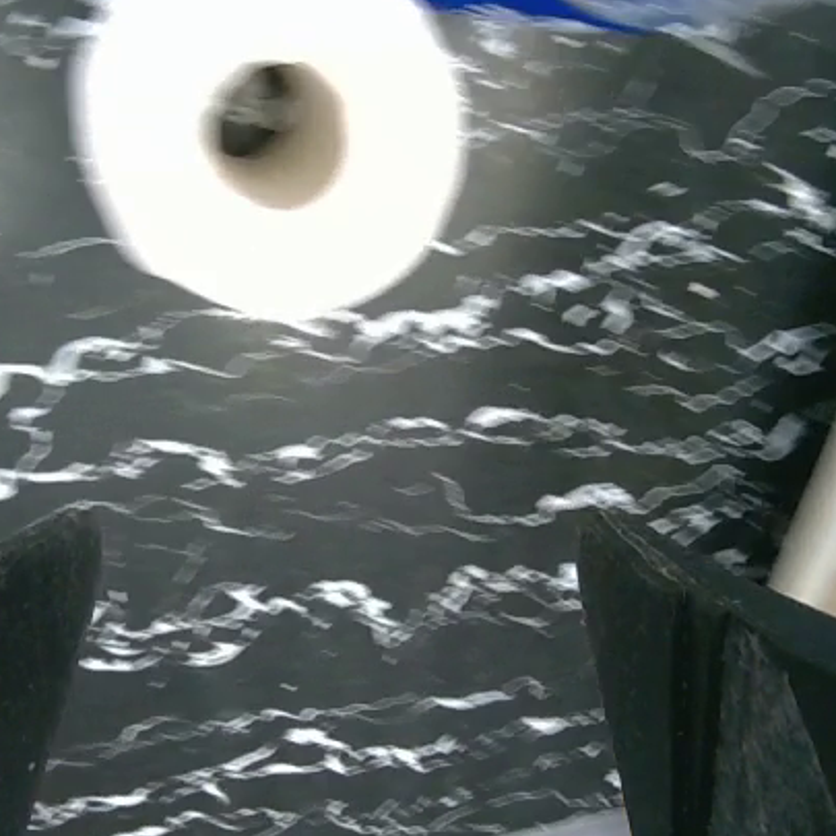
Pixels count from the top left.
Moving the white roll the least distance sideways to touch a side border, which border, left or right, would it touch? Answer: left
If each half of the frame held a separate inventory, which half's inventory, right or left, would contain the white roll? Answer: left
